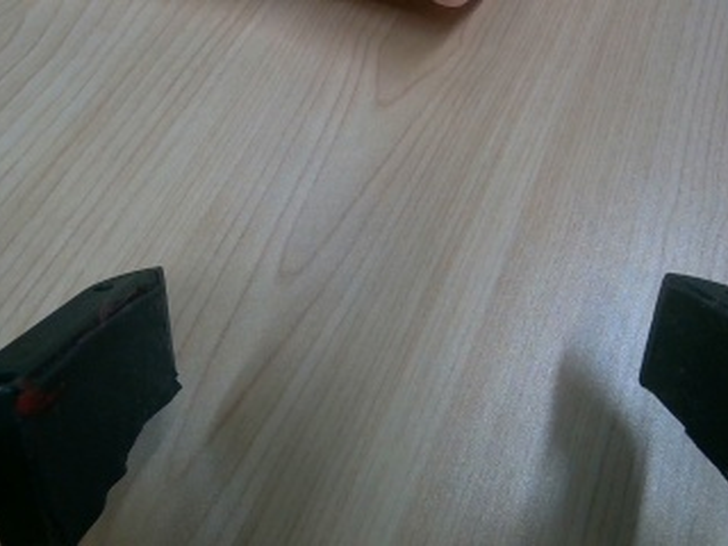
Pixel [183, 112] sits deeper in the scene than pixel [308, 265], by 2.4 cm.
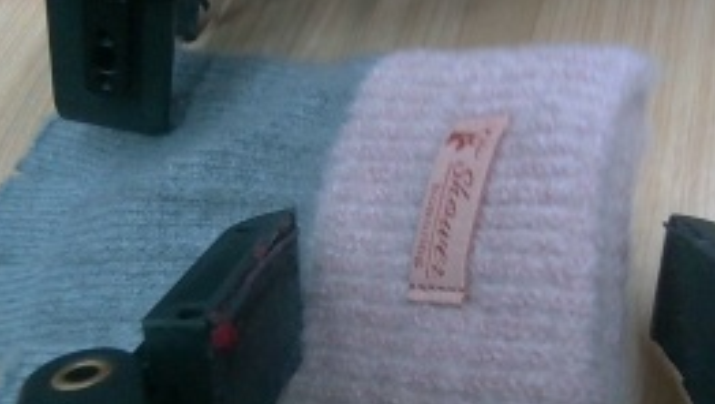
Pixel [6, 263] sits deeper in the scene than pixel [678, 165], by 4.2 cm.
